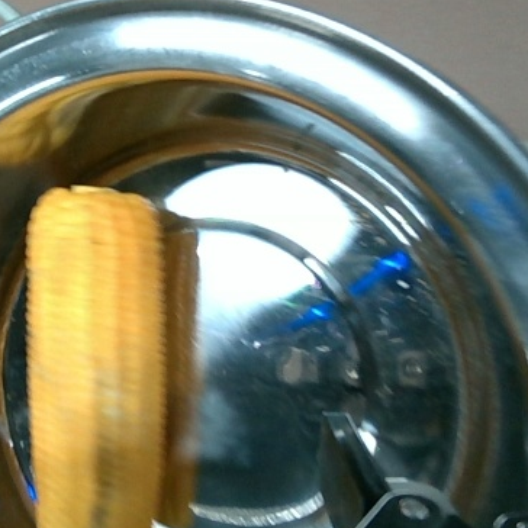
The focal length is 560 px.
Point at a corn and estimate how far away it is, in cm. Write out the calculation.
Position in the image: (96, 303)
Endpoints: (28, 378), (165, 377)
Size in the image = √((165 - 28)² + (378 - 377)²) = 137 px
Real size ≈ 4.6 cm
Distance from the camera = focal length · real size / size in the image = 560 · 4.6 / 137 = 18.8 cm
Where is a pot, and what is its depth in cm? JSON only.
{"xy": [402, 277], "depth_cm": 20.7}
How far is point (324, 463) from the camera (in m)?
0.143
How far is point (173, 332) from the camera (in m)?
0.243
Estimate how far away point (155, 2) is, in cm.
14.5
